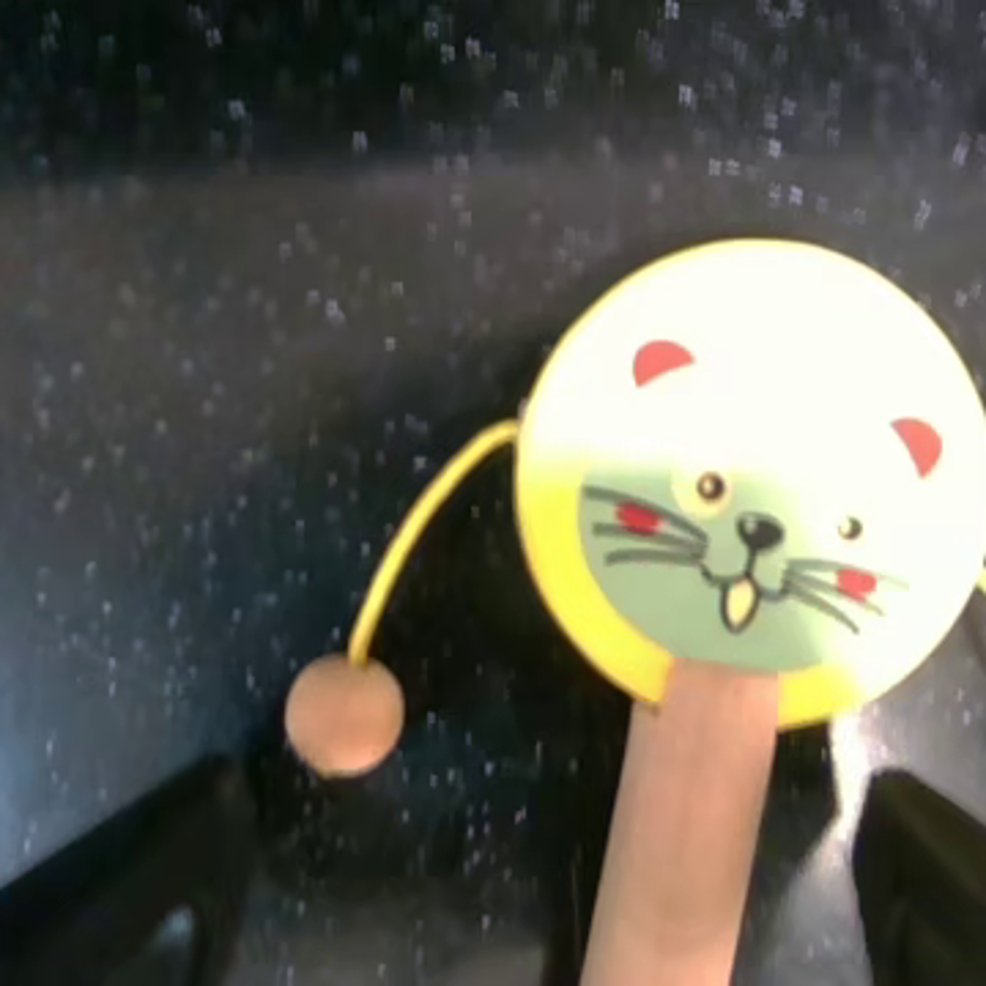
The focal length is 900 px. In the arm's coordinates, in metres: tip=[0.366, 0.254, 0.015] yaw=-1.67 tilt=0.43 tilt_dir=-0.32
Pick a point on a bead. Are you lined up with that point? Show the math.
Bead: at (346, 716)
Spot straight below the gripper: (555, 772)
Error right in the picture ≈ -0.023 m
Error up in the picture ≈ 0.009 m
Picture right, in the arm's axes = (cos(yaw), sin(yaw)) = (cos(-1.67), sin(-1.67)) = (-0.099, -0.995)
Picture up, in the arm's axes = (-sin(yaw), cos(yaw)) = (0.995, -0.099)
Move = error right × picture right + error up × picture up = -0.023 × (-0.099, -0.995) + 0.009 × (0.995, -0.099) = (0.011, 0.022) m
Target = tip + move = (0.366, 0.254) + (0.011, 0.022) = (0.377, 0.276) m
Distance to move = √(0.011² + 0.022²) = 0.025 m
Lined up (within 0.02 m)? 0.025 ≥ 0.02, so no
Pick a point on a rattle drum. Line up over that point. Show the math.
Rattle drum: at (760, 480)
Spot straight below the gripper: (555, 772)
Error right in the picture ≈ 0.017 m
Error up in the picture ≈ 0.034 m
Picture right, in the arm's axes = (cos(yaw), sin(yaw)) = (cos(-1.67), sin(-1.67)) = (-0.099, -0.995)
Picture up, in the arm's axes = (-sin(yaw), cos(yaw)) = (0.995, -0.099)
Move = error right × picture right + error up × picture up = 0.017 × (-0.099, -0.995) + 0.034 × (0.995, -0.099) = (0.032, -0.020) m
Target = tip + move = (0.366, 0.254) + (0.032, -0.020) = (0.398, 0.234) m
Distance to move = √(0.032² + (-0.020)²) = 0.038 m
Lined up to begin with (within 0.02 m)? 0.038 ≥ 0.02, so no
